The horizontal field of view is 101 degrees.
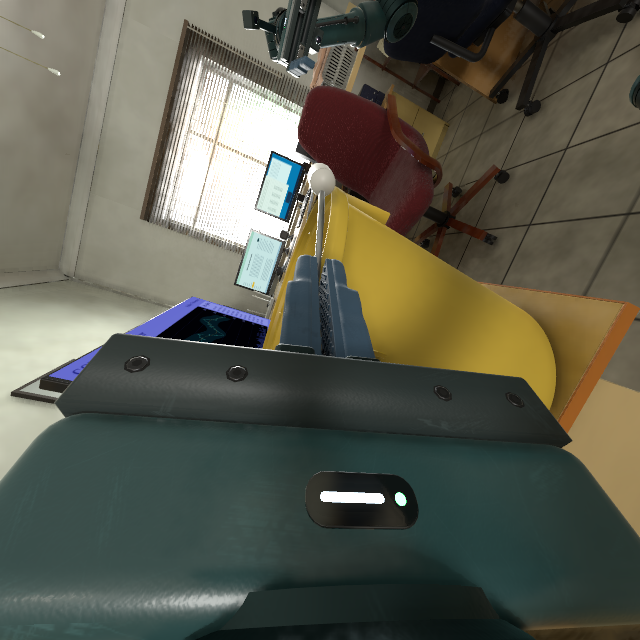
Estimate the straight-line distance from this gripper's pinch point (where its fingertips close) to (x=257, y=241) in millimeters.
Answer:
2241

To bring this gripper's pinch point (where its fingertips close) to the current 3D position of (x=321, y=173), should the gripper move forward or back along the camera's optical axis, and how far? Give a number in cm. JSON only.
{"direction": "forward", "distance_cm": 3.0}

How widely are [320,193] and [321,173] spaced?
0.043 feet

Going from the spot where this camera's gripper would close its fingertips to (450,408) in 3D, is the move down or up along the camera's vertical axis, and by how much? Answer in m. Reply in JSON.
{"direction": "down", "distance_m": 0.048}

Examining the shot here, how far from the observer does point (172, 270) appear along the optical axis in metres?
2.47

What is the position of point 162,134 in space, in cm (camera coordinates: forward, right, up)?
(215.9, -128.8, 151.7)

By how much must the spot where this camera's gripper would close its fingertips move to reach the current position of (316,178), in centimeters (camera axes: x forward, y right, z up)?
(3.1, -0.1, 7.0)

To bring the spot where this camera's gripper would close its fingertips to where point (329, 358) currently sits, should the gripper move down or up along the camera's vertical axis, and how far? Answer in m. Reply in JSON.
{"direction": "down", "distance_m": 0.037}

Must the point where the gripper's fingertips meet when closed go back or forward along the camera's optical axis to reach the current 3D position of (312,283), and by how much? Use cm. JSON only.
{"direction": "back", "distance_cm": 2.9}

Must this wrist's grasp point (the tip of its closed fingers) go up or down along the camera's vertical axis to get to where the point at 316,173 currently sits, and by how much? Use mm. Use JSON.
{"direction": "up", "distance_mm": 73}

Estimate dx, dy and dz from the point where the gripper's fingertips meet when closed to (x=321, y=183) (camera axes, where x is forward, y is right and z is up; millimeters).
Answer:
(31, 2, 67)

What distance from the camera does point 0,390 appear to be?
0.97 meters

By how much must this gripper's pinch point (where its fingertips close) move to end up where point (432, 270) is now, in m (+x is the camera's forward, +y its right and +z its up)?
(0.074, 0.097, 0.015)

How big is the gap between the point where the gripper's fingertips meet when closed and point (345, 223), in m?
0.05

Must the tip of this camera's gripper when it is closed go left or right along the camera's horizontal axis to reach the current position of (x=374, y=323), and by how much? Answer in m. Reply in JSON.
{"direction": "right", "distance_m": 0.038}

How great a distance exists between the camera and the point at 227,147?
2400 millimetres

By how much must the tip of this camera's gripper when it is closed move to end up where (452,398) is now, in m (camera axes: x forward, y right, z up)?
(-0.085, 0.034, -0.046)

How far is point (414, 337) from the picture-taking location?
0.631 feet
